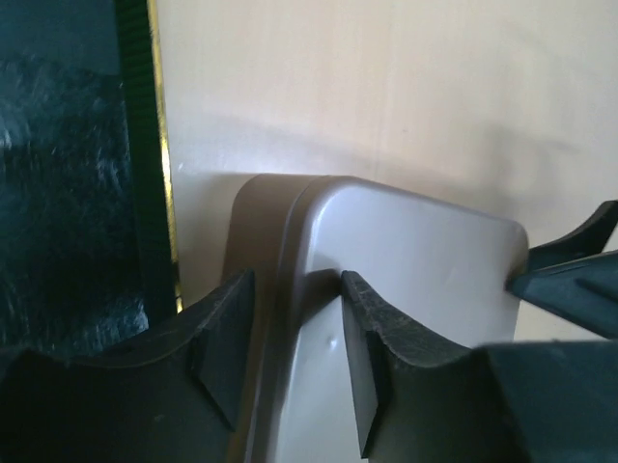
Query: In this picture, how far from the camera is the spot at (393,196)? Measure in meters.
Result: 0.154m
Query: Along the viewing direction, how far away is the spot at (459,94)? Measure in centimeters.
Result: 27.8cm
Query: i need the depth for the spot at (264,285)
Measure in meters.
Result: 0.145m
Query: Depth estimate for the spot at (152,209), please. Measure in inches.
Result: 6.2in
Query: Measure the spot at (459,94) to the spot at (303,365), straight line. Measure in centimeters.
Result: 23.7cm
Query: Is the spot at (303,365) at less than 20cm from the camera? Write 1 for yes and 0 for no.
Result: 1
